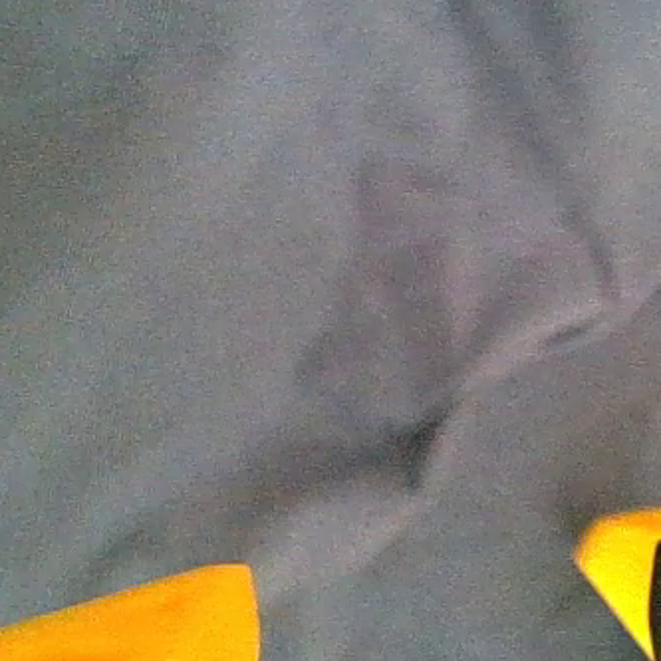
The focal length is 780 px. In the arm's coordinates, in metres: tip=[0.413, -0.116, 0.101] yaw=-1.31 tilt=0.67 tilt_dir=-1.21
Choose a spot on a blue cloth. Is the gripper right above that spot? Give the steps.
Blue cloth: at (352, 205)
Where the gripper would land: (187, 340)
Error right in the image: about 0.041 m
Error up in the image: about 0.020 m
Image right, in the arm's axes = (cos(yaw), sin(yaw)) = (cos(-1.31), sin(-1.31)) = (0.258, -0.966)
Image up, in the arm's axes = (-sin(yaw), cos(yaw)) = (0.966, 0.258)
Move = error right * image right + error up * image up = 0.041 * (0.258, -0.966) + 0.020 * (0.966, 0.258) = (0.030, -0.034) m
New position = tip + move = (0.413, -0.116) + (0.030, -0.034) = (0.443, -0.150) m
Distance to move = sqrt(0.030^2 + (-0.034)^2) = 0.045 m
Lined up (within 0.02 m)? 0.045 >= 0.02, so no
